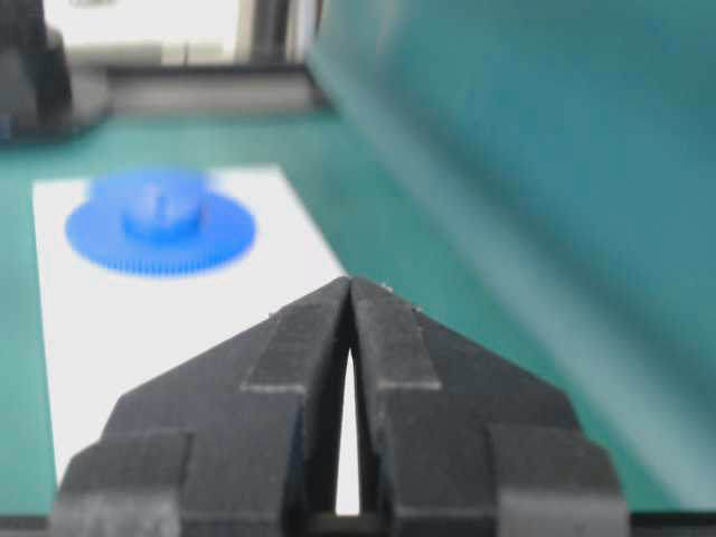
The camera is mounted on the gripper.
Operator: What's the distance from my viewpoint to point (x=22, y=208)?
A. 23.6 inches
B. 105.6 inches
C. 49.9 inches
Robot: A.
